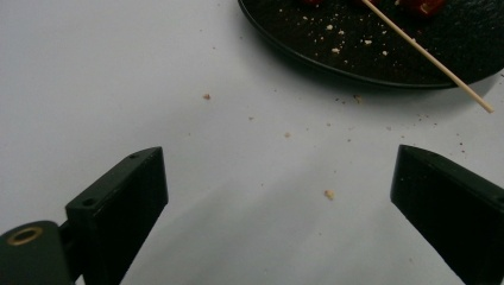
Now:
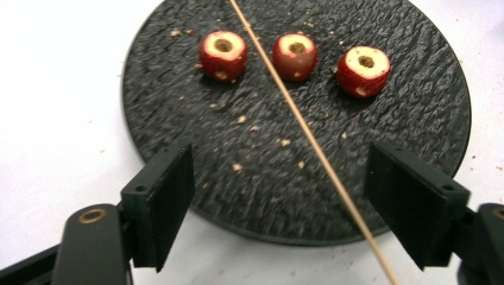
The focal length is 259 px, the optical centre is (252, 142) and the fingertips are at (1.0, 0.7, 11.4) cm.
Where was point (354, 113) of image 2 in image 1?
[417, 29]
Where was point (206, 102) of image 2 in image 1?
[299, 15]
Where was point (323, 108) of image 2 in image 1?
[392, 24]
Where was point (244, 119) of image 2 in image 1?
[331, 27]
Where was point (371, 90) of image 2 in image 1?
[433, 7]
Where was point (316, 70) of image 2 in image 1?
[381, 3]
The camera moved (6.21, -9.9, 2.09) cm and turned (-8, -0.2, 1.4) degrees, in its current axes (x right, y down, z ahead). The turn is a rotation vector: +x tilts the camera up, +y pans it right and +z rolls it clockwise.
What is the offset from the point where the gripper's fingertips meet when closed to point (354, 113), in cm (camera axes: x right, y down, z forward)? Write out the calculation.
In image 1: (417, 29)
Lens distortion: small
Without the rotation = (417, 29) rotated by (8, 0.2, -1.4) degrees = (428, -22)
Parallax in y = -22 - 113 = -135 px
Pixels from centre = -22 - 142 = -164 px
Depth = (focal length * move down - pixels from centre * move ahead) / parallax = (259 * (-9.9) - (-164) * 2.09) / (-135) = (-2564.1 - (-342.76)) / (-135) = -2221.34 / (-135) = 16.5 cm
Right of the camera = (x - centre x) * depth / focal length = (354 - 252) * 16.5 / 259 = 6.5 cm
Down from the camera = (y - centre y) * depth / focal length = (113 - 142) * 16.5 / 259 = -1.8 cm
From the fingertips = (right, down, depth) - fingertips = (6.5, -1.8, 16.5) - (1.0, 0.7, 11.4) = (5.5, -2.5, 5.1) cm
If I closed now, would that point be between the fingertips? no
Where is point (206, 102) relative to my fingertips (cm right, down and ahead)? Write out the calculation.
In image 1: (299, 15)
Lens distortion: small
Without the rotation = (299, 15) rotated by (8, 0.2, -1.4) degrees = (300, -35)
Parallax in y = -35 - 102 = -137 px
Pixels from centre = -35 - 142 = -177 px
Depth = (focal length * move down - pixels from centre * move ahead) / parallax = (259 * (-9.9) - (-177) * 2.09) / (-137) = (-2564.1 - (-369.93)) / (-137) = -2194.17 / (-137) = 16.0 cm
Right of the camera = (x - centre x) * depth / focal length = (206 - 252) * 16.0 / 259 = -2.8 cm
Down from the camera = (y - centre y) * depth / focal length = (102 - 142) * 16.0 / 259 = -2.5 cm
From the fingertips = (right, down, depth) - fingertips = (-2.8, -2.5, 16.0) - (1.0, 0.7, 11.4) = (-3.8, -3.2, 4.6) cm
If I closed now, would that point be between the fingertips? no
